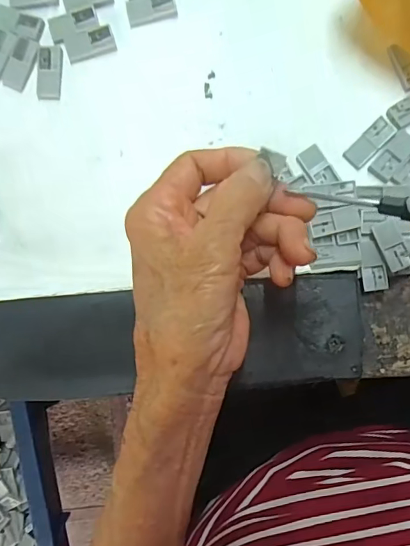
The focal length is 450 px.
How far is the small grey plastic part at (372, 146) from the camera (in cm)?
24.9
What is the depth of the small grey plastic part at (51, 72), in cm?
25.4
